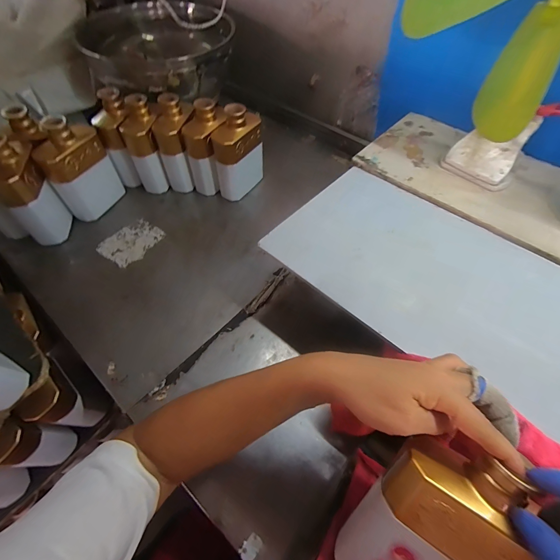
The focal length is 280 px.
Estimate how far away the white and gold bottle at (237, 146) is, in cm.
56.1
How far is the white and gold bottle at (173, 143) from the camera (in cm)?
56.4
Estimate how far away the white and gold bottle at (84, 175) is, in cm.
52.5
